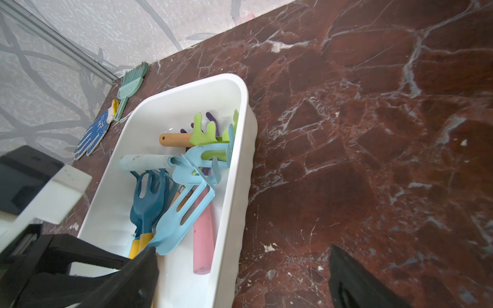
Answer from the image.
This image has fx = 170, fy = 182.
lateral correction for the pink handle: Left
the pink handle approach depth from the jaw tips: 9 centimetres
